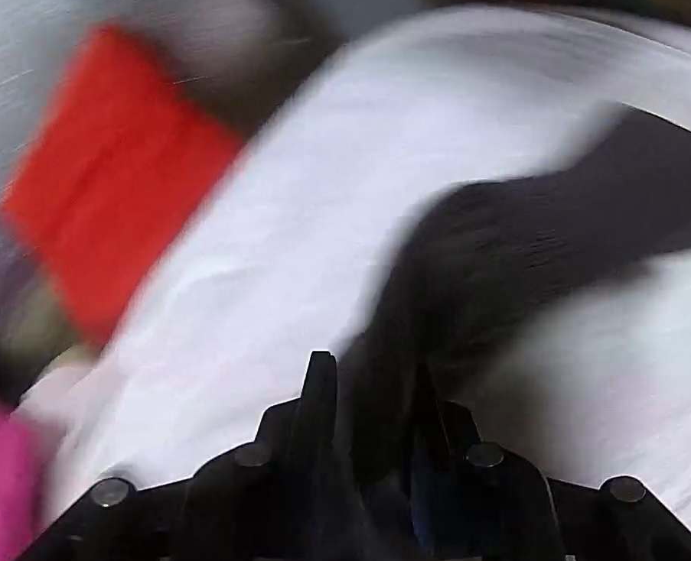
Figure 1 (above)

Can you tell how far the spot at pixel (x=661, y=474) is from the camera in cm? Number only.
13.9
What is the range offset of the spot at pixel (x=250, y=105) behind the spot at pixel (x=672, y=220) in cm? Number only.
59.2
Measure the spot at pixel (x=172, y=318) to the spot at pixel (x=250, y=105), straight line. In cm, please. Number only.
45.2
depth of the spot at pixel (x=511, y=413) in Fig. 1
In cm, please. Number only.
19.4
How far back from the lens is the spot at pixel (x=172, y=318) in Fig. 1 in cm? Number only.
47.7
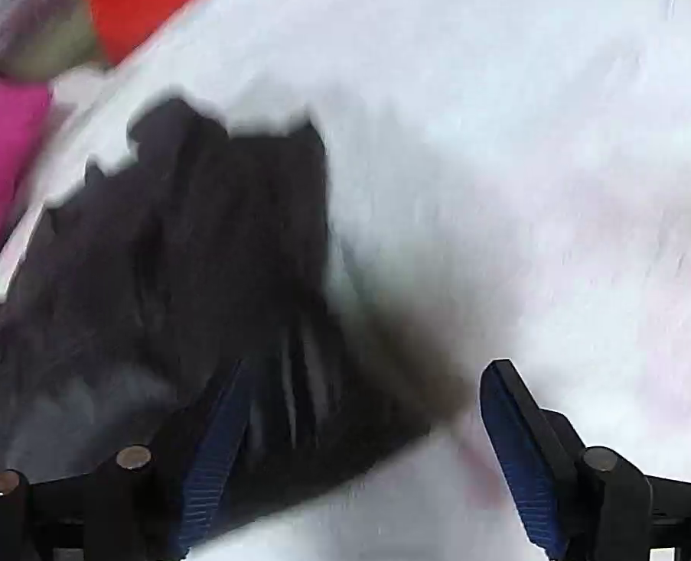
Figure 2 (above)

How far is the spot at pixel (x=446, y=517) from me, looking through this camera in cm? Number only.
16.5
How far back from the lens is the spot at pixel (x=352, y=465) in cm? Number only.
18.2
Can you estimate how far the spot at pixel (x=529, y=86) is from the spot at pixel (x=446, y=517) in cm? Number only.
22.4
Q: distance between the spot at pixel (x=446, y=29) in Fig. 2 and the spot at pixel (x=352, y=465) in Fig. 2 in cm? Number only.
28.0
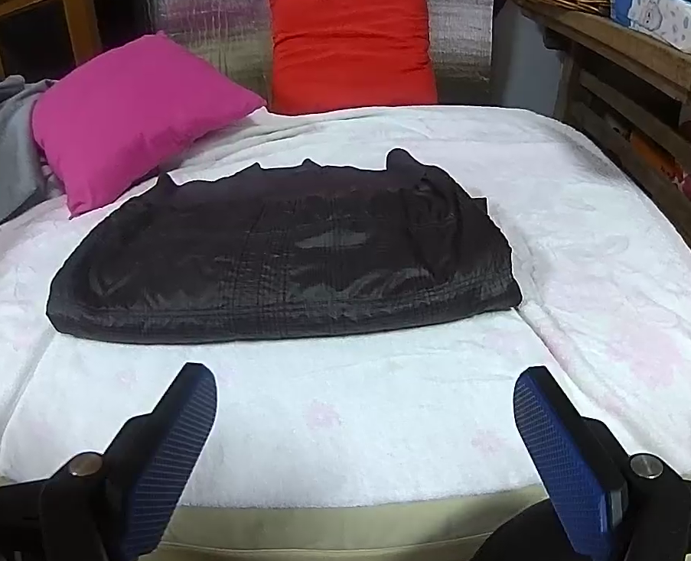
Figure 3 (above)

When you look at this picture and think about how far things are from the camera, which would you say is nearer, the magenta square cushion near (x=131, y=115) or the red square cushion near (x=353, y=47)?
magenta square cushion
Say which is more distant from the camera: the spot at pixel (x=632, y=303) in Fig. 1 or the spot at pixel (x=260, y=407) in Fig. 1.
spot at pixel (x=260, y=407) in Fig. 1
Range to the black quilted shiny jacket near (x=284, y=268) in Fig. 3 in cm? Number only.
45.4
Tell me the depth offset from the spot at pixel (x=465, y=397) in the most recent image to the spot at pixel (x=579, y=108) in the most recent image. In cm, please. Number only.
75.3
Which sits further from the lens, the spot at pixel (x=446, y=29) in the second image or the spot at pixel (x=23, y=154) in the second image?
spot at pixel (x=23, y=154) in the second image
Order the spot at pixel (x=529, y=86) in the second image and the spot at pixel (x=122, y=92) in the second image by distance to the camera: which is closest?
spot at pixel (x=529, y=86) in the second image
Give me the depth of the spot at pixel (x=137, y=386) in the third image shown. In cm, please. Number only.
43.2
